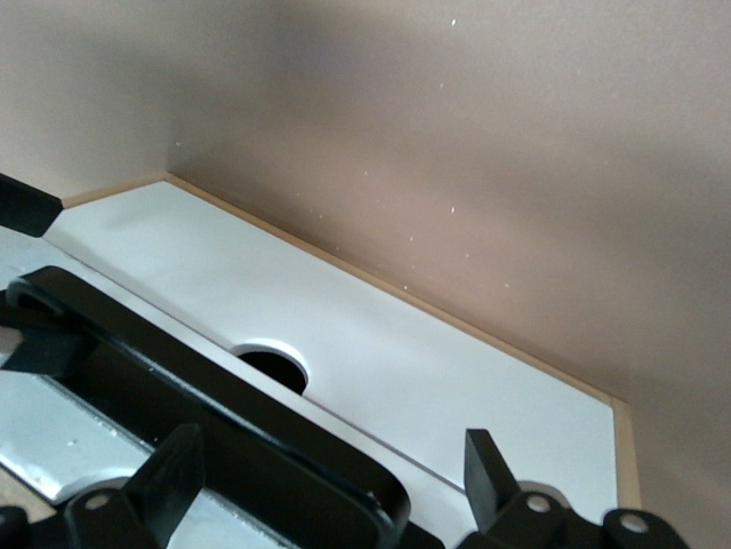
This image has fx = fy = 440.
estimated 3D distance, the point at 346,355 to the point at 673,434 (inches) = 7.5
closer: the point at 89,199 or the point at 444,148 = point at 444,148
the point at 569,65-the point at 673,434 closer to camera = point at 569,65
